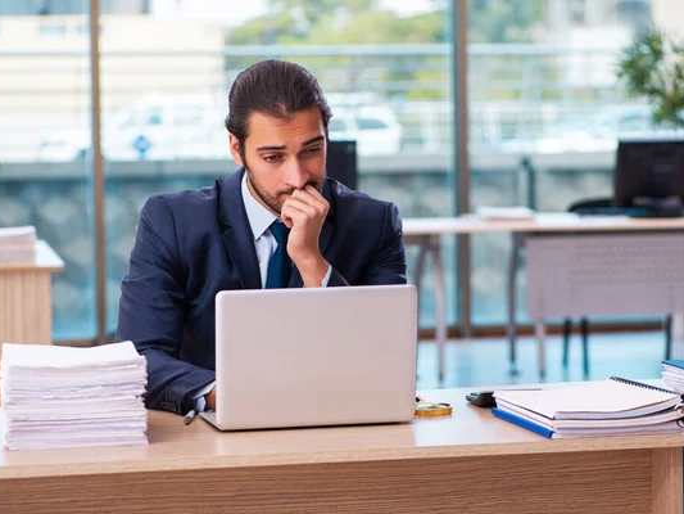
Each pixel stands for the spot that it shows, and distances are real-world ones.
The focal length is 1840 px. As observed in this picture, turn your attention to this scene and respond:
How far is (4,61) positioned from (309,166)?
6960 millimetres

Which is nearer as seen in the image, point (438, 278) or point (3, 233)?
point (3, 233)

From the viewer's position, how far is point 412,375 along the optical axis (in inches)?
116

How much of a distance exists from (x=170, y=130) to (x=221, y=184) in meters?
6.72

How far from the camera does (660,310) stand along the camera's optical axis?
9.06m

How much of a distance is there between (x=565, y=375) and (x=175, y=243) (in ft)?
18.9

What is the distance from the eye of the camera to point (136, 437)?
284 centimetres

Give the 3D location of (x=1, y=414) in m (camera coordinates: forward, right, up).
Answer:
(3.17, -0.59, -0.27)

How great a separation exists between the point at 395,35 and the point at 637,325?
2.42 metres

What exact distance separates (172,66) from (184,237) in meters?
6.90

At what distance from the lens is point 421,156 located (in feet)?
36.6

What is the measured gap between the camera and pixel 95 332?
10604 mm

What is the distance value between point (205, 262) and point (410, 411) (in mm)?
932

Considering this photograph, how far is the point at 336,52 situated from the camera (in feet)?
35.6

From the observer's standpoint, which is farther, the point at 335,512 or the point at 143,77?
the point at 143,77

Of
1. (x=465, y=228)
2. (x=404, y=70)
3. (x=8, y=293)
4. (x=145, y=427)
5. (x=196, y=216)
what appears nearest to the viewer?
(x=145, y=427)

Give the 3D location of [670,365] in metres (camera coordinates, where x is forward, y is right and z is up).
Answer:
(3.36, 0.60, -0.20)

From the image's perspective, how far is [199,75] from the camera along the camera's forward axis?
10.6 m

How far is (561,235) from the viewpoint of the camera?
8.99m

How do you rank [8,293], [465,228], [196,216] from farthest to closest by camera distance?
[465,228], [8,293], [196,216]

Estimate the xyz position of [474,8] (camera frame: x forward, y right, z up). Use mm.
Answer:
(11004, 791, 1487)

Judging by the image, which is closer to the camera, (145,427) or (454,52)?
(145,427)

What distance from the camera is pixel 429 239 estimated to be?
30.2ft
